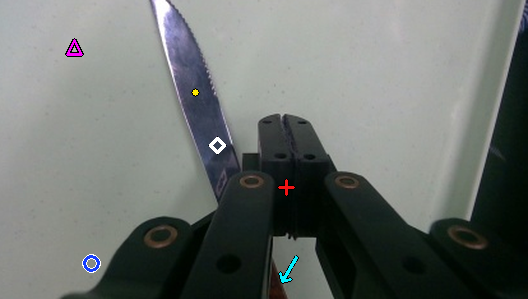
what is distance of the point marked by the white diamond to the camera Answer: About 11.8 centimeters.
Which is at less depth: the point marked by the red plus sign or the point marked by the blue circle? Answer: The point marked by the red plus sign.
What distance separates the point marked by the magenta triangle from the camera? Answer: About 10.8 centimeters.
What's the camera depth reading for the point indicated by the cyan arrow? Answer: About 11.8 centimeters.
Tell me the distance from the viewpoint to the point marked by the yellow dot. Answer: About 11.8 centimeters.
